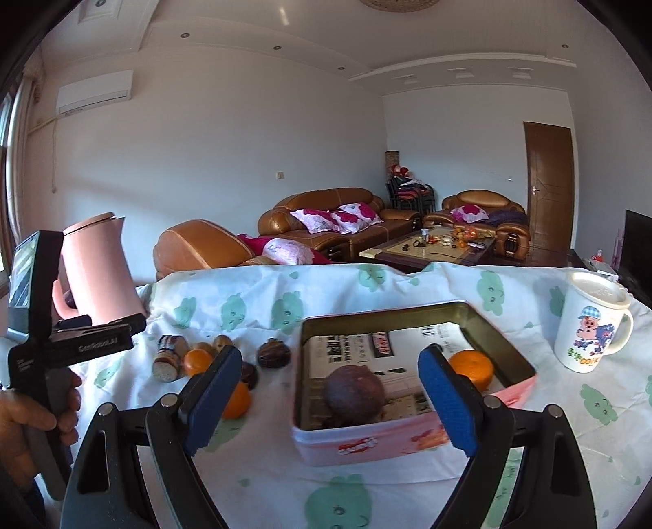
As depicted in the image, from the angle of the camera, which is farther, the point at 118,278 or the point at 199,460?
the point at 118,278

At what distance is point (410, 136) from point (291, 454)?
4.888 m

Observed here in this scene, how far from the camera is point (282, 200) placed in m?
2.826

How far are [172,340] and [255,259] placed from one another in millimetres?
1016

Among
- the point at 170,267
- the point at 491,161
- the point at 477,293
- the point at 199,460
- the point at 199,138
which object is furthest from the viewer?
the point at 491,161

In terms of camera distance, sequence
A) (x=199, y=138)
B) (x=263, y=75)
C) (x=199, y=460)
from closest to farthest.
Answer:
(x=199, y=460), (x=199, y=138), (x=263, y=75)

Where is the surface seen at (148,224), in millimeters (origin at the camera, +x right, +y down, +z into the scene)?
(-1648, -512, 1806)

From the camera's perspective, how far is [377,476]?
0.446ft

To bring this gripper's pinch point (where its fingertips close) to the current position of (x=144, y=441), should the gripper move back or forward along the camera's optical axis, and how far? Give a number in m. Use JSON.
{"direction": "back", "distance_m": 0.076}

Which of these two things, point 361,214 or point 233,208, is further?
point 361,214

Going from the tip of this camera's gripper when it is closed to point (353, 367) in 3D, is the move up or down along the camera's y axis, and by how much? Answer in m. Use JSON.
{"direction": "down", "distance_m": 0.033}

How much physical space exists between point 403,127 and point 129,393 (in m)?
5.010

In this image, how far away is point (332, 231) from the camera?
8.025 ft

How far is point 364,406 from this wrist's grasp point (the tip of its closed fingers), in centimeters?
7.1

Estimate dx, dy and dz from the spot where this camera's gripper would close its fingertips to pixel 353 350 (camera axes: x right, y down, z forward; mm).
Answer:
(27, 42, 145)

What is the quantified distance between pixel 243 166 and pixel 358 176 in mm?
2008

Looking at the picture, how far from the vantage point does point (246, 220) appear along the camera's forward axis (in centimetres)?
259.1

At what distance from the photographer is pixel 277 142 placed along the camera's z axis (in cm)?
262.8

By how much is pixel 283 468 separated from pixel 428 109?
4939 millimetres

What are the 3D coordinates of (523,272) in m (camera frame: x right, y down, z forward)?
(0.292, -0.011, 0.291)

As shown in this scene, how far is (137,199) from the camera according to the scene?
167.0 cm

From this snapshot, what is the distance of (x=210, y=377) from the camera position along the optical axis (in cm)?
8.1

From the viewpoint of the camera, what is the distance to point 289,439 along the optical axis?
0.173 meters

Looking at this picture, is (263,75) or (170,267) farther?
(263,75)

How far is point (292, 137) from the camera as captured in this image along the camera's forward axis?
2.762m

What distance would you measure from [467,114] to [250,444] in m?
4.763

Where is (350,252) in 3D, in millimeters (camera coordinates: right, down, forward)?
(208, -269, 2391)
